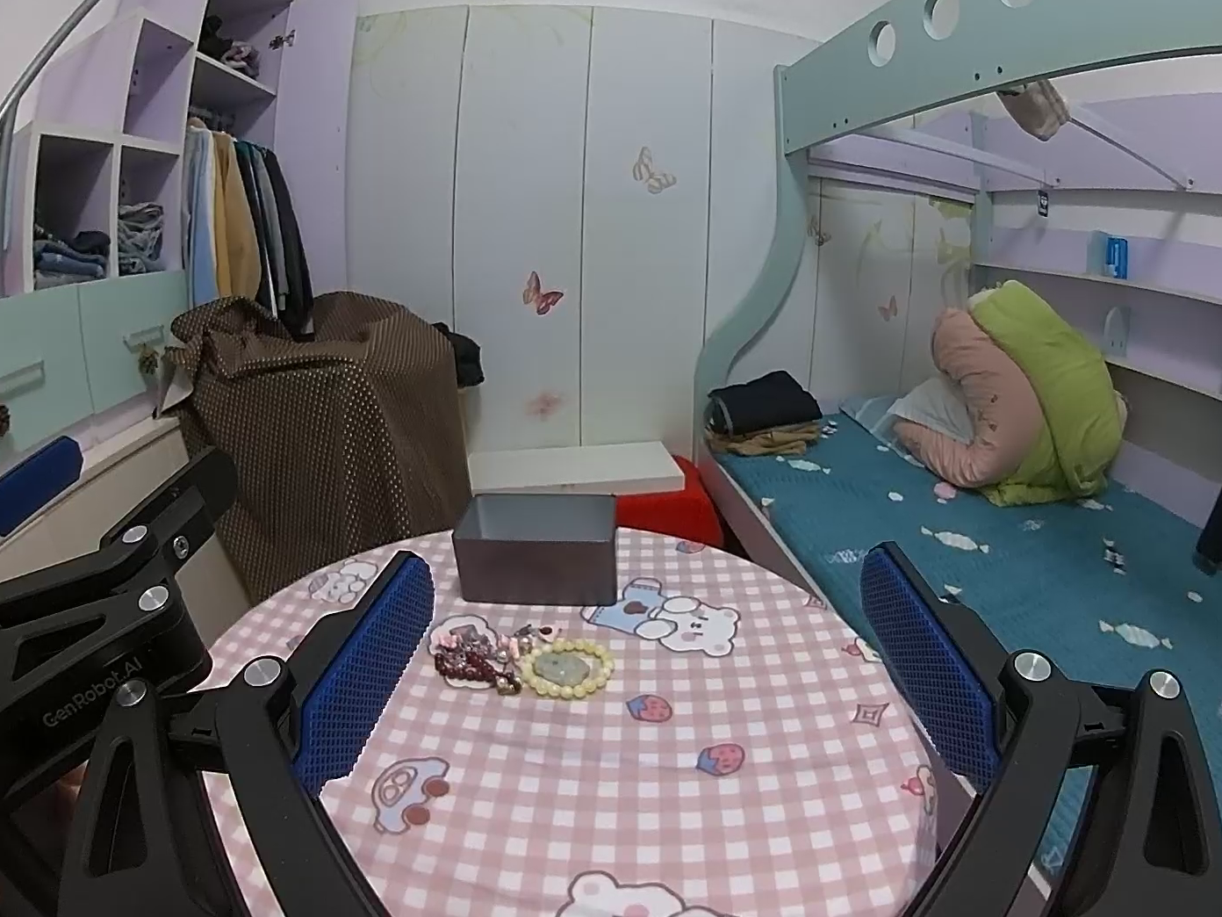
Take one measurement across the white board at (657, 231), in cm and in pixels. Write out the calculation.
Actual size ≈ 40.2 cm
Edges: (583, 228), (707, 233)
Size in pixels = sqrt((707 - 583)^2 + (233 - 228)^2) = 124 px
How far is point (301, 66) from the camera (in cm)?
122.1
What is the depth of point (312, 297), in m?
1.40
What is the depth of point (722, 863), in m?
0.22
